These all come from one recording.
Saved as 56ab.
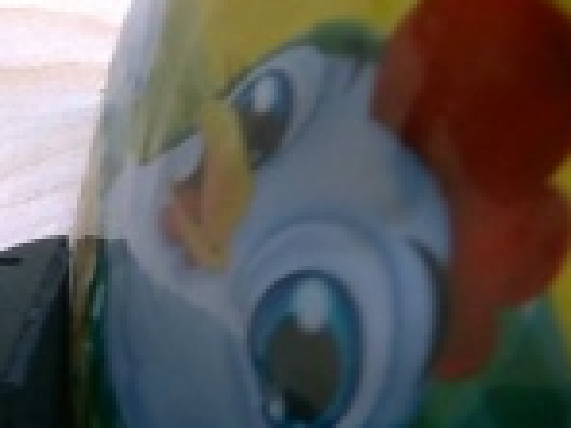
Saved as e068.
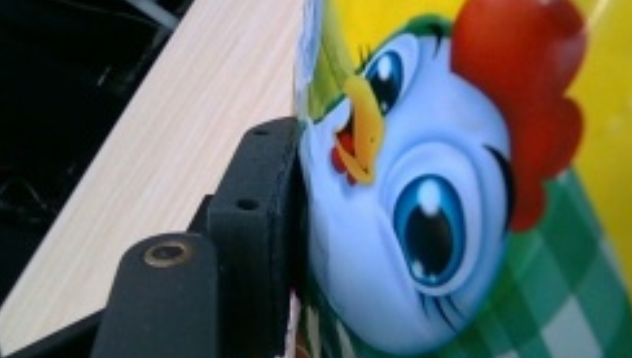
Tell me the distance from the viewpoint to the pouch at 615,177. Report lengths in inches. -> 1.9 inches.
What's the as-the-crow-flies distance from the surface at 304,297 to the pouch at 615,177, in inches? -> 2.3 inches.
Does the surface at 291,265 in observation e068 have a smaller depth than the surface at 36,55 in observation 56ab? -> Yes.
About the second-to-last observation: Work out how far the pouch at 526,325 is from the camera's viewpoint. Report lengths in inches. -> 1.9 inches.
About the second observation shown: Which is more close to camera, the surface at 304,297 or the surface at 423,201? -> The surface at 423,201.
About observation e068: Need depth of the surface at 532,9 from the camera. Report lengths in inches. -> 2.1 inches.
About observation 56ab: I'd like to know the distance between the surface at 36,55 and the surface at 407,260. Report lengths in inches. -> 5.4 inches.
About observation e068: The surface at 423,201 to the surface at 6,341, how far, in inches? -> 20.8 inches.
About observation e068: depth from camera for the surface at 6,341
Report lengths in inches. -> 19.6 inches.
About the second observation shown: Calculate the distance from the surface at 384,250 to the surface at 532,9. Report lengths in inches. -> 1.4 inches.
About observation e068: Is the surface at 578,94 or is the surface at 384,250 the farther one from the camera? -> The surface at 384,250.
